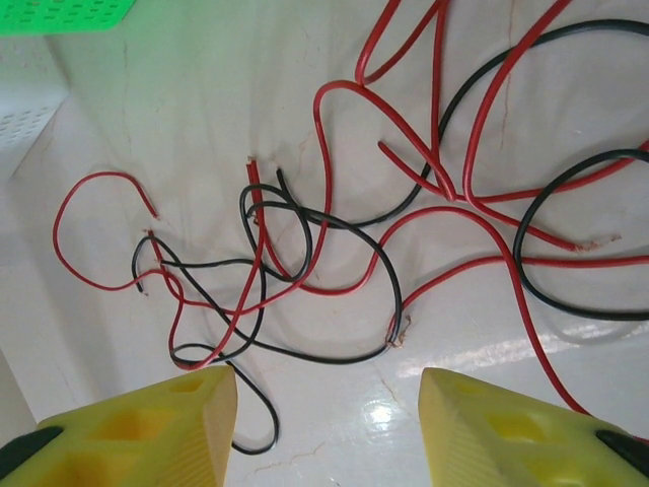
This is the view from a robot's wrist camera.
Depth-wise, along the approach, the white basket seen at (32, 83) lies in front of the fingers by 24.8 cm.
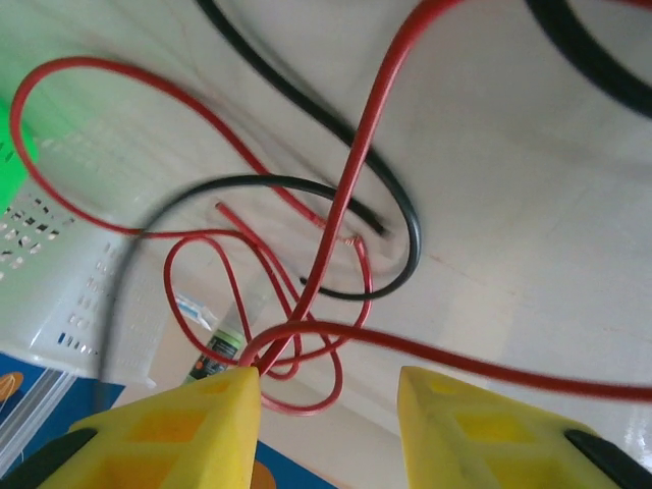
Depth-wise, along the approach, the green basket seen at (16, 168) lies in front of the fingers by 13.4 cm.
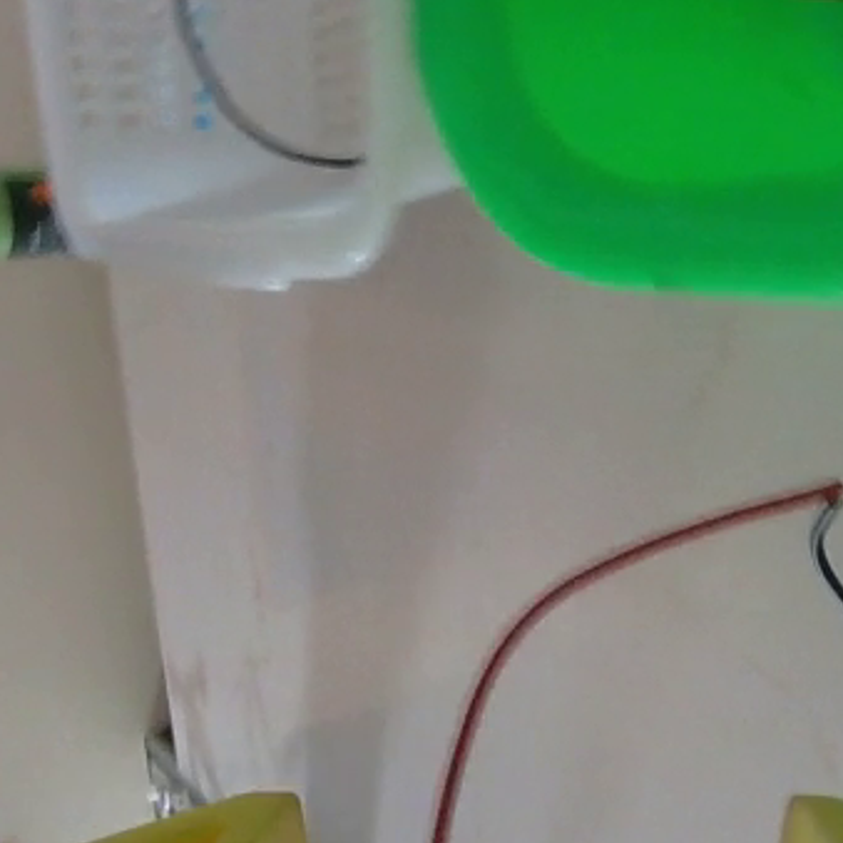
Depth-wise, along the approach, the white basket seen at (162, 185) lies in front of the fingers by 34.0 cm.
